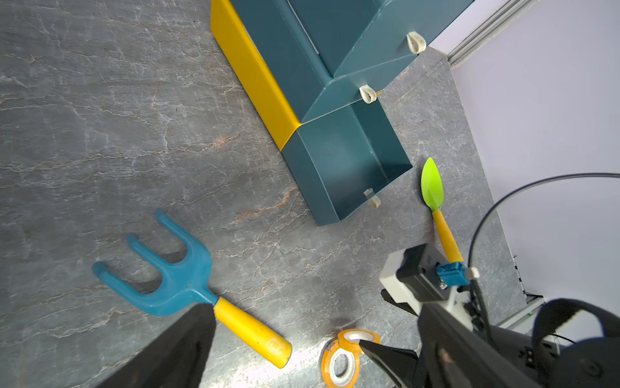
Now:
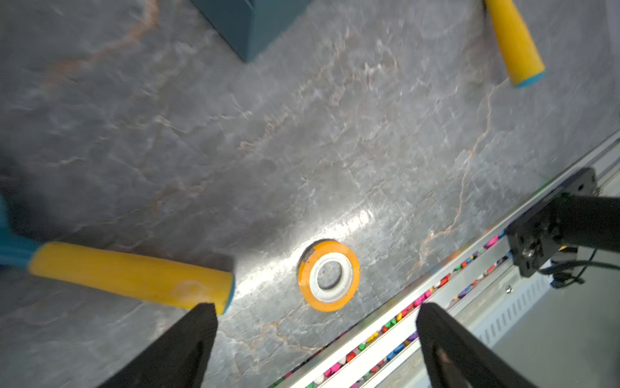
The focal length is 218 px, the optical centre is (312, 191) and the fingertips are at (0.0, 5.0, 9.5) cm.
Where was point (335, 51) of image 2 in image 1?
[358, 227]
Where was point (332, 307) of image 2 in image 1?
out of view
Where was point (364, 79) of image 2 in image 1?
[370, 243]
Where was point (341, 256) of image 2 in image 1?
[349, 352]
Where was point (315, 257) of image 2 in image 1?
[334, 348]
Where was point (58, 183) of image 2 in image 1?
[225, 265]
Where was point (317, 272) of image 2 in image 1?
[333, 360]
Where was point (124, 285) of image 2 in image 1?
[244, 331]
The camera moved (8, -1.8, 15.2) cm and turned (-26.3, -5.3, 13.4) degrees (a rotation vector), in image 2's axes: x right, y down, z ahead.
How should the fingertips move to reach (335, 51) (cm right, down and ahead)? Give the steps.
In image 1: (358, 227)
Lens distortion: small, but non-square pixels can throw off triangulation
Depth ≈ 18.2 cm
Right of the camera ≈ 2.0 cm
Down from the camera ≈ -10.9 cm
Offset = (right, down, depth) - fingertips = (2.0, -10.9, 18.2) - (0.0, 5.0, 9.5) = (2.0, -15.9, 8.7) cm
Would the fingertips close on that exact spot? no
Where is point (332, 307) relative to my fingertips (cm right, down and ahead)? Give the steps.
In image 1: out of view, so can't triangulate
Depth ≈ 18.4 cm
Right of the camera ≈ 1.7 cm
Down from the camera ≈ 9.2 cm
Offset = (right, down, depth) - fingertips = (1.7, 9.2, 18.4) - (0.0, 5.0, 9.5) = (1.7, 4.2, 8.9) cm
Would the fingertips close on that exact spot? no
